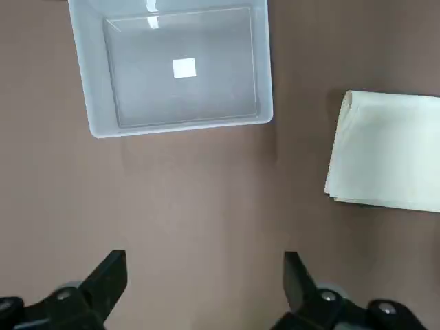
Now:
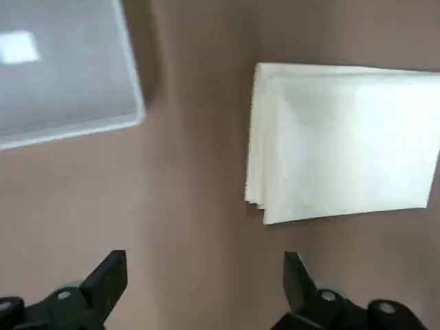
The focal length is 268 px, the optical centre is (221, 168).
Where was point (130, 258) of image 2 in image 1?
[231, 224]
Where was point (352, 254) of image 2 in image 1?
[409, 251]
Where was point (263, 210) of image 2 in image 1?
[337, 202]
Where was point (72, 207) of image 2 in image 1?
[198, 179]
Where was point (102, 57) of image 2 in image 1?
[237, 77]
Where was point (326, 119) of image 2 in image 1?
[396, 135]
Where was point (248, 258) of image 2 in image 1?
[320, 240]
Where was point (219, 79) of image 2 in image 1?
[316, 98]
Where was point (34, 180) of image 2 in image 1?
[178, 157]
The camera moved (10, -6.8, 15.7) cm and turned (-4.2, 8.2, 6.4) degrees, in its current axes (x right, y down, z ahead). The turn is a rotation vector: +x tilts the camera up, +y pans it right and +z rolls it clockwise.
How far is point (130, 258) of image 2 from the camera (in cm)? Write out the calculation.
In image 1: (231, 224)
Lens distortion: small
Without the rotation = (231, 224) rotated by (4.2, -8.2, -6.4) degrees = (198, 205)
Shift in x = 198 − 130 = 68 px
Pixels from centre = 198 − 221 = -23 px
Depth = (focal length × move right − pixels from centre × move ahead) ÷ shift = (268 × 10 − (-23) × 15.7) ÷ 68 = (2680 − (-361.1)) ÷ 68 = 3041.1 ÷ 68 = 44.7 cm
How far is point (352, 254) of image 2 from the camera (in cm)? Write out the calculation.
In image 1: (409, 251)
Lens distortion: small
Without the rotation = (409, 251) rotated by (4.2, -8.2, -6.4) degrees = (360, 207)
Shift in y = 207 − 254 = -47 px
Pixels from centre = 207 − 168 = 39 px
Depth = (focal length × move down − pixels from centre × move ahead) ÷ shift = (268 × (-6.8) − 39 × 15.7) ÷ (-47) = (-1822.4 − 612.3) ÷ (-47) = -2434.7 ÷ (-47) = 51.8 cm
